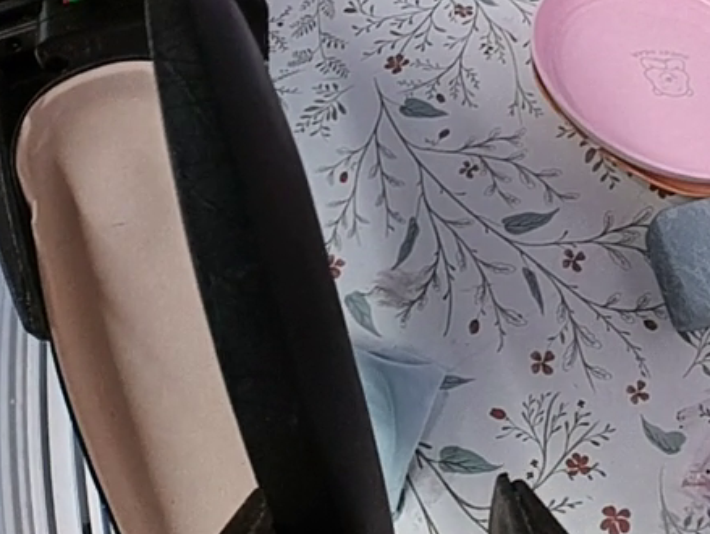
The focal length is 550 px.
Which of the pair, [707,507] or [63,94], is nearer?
[63,94]

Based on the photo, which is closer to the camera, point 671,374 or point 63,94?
point 63,94

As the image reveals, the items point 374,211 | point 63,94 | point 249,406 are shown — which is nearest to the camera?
point 249,406

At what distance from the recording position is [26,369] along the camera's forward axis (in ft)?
1.122

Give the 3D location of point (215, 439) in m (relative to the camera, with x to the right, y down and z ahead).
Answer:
(-0.039, 0.048, 0.146)

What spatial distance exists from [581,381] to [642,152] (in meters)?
0.139

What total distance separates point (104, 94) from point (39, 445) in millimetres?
289

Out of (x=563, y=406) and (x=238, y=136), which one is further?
(x=563, y=406)

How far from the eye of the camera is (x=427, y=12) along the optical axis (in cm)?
40.3

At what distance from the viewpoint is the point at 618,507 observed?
9.35 inches

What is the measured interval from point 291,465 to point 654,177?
0.924ft

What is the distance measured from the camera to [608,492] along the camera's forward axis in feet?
0.793

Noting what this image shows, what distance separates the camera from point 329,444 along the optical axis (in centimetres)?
7.2

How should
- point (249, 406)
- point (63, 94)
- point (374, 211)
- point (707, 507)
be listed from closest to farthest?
point (249, 406), point (63, 94), point (707, 507), point (374, 211)

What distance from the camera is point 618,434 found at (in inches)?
9.94

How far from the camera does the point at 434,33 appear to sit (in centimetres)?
39.1

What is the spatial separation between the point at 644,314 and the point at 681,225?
53mm

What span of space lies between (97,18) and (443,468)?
0.247 m

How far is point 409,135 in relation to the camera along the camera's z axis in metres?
0.356

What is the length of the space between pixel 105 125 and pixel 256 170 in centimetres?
8.5

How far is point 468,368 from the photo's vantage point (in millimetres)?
285

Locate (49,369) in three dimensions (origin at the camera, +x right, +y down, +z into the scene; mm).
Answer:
(-212, 74, 340)

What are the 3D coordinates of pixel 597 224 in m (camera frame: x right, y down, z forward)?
(0.142, -0.024, 0.302)
